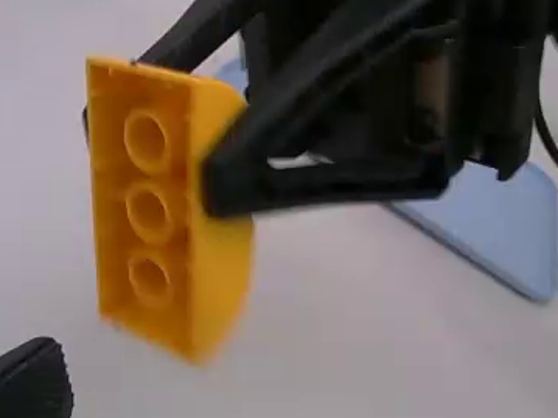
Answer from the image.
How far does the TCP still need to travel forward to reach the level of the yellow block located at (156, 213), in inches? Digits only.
1.4
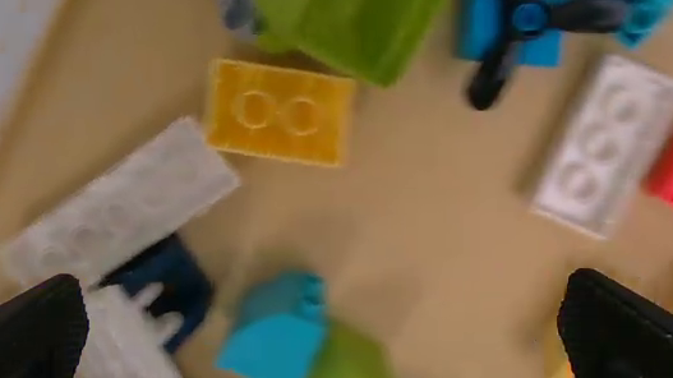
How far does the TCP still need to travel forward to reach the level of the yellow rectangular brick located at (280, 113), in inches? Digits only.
3.6
